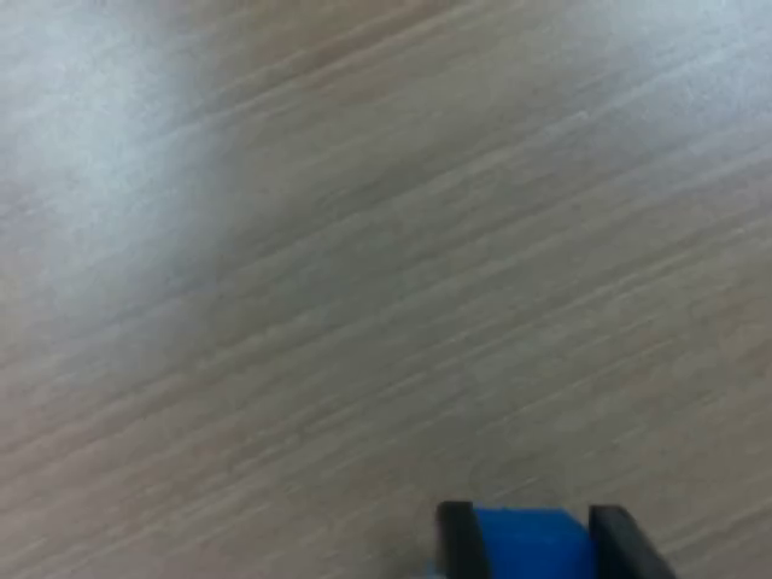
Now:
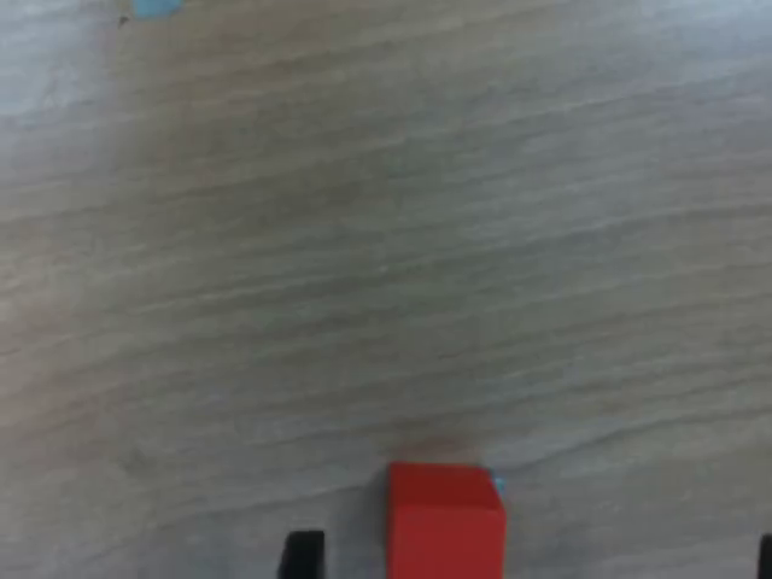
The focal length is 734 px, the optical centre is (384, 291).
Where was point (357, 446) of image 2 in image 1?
out of view
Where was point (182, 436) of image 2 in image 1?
out of view
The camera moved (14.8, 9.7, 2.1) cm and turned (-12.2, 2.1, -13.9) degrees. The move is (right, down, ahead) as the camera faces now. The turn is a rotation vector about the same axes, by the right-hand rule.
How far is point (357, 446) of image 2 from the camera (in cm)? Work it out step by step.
In image 1: out of view, so can't triangulate
Estimated depth ~ 19.0 cm
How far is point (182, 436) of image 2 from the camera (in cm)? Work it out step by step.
In image 1: out of view, so can't triangulate
Estimated depth ~ 18.8 cm
